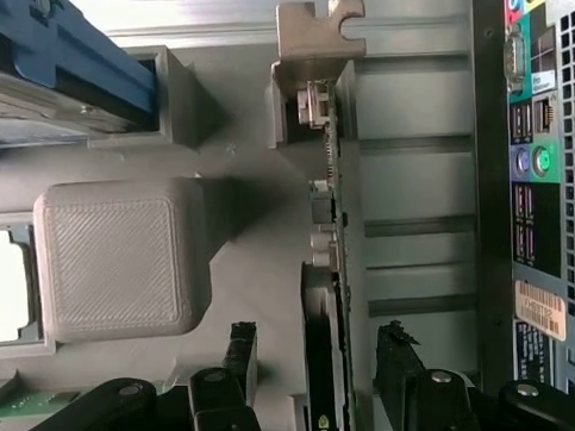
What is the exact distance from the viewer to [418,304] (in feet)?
0.771

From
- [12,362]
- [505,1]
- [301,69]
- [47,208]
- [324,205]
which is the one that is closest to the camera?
[47,208]

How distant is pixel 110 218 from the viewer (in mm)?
83

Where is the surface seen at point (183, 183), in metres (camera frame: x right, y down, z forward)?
(-0.019, -0.006, 0.087)

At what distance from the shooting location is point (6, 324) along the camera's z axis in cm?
21.0

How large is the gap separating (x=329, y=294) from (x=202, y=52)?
5.22 inches

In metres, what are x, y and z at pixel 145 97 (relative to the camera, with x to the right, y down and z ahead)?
(-0.052, -0.044, 0.171)

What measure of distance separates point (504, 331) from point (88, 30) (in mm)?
210

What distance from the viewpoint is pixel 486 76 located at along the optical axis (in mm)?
207

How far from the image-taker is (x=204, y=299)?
9.2 cm

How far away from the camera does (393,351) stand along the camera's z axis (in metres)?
0.127

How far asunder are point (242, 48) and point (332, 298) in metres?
0.130

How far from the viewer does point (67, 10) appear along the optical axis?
4.18 inches

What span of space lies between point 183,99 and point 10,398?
156 mm

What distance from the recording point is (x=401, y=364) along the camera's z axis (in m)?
0.117

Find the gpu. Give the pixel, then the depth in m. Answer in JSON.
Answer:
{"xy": [330, 295], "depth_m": 0.152}

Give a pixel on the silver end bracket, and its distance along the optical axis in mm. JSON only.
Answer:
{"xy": [318, 38], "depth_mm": 99}

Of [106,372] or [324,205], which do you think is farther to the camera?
[106,372]

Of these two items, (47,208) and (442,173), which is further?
(442,173)
